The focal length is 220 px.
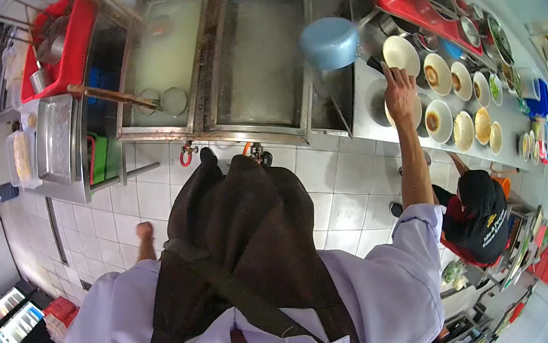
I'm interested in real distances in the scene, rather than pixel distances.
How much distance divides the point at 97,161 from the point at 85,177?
0.19 m

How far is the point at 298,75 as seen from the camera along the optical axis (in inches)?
27.83

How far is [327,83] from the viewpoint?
2.347 ft

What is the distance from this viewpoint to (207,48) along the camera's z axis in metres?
0.58

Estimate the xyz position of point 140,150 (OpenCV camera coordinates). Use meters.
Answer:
(-0.957, -0.153, 1.378)

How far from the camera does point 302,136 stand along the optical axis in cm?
66.5

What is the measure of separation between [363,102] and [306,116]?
7.84 inches

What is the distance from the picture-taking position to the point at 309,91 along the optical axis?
638mm

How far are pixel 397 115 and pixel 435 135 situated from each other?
13.72 inches

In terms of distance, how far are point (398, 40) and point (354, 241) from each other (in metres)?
1.47

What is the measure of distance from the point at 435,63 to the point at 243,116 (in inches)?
30.42

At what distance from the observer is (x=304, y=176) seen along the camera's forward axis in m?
1.48

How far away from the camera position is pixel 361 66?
61.6 cm

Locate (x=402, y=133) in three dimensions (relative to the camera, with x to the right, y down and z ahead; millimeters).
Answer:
(313, -90, 466)

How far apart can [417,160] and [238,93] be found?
58.8cm

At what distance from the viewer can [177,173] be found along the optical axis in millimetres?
1503

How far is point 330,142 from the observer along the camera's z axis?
4.771 ft

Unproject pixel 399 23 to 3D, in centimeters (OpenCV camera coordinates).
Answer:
(42.0, -47.6, 51.1)
